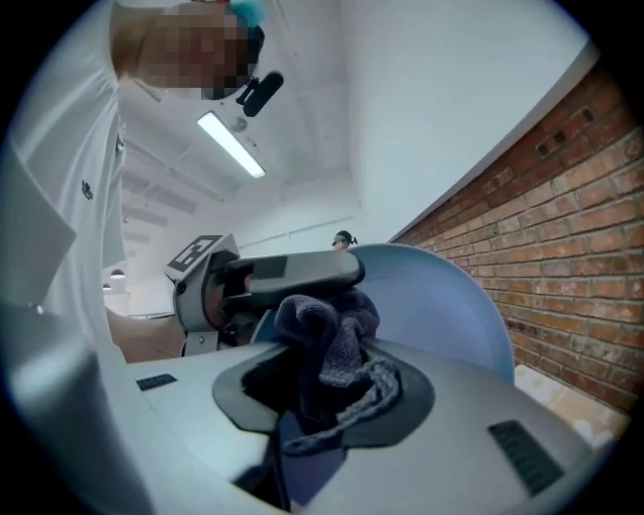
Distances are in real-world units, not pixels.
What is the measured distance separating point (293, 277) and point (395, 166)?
133.0cm

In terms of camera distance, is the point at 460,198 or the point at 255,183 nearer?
the point at 460,198

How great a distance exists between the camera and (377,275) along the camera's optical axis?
16.1cm

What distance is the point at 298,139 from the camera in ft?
7.135

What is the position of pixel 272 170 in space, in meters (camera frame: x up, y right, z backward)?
(1.826, -1.035, -2.844)

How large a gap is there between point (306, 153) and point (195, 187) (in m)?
2.494

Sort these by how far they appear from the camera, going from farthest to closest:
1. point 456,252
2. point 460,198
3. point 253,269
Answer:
point 456,252
point 460,198
point 253,269

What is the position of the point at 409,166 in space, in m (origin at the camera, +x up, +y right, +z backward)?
(0.603, 0.577, -0.831)

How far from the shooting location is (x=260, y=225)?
10.844ft

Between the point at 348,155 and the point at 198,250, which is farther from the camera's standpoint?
the point at 348,155

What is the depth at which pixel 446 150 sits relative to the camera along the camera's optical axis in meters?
0.474

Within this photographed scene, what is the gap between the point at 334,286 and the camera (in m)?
0.100

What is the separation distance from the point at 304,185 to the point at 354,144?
58.11 inches

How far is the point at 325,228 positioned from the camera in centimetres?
309.3

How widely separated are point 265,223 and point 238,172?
125.6 cm

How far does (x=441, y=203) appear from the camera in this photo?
740mm

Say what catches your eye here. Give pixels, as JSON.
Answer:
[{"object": "plate", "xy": [448, 302]}, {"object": "dark grey-blue knitted cloth", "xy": [327, 347]}]

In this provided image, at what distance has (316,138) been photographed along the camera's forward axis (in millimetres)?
2192
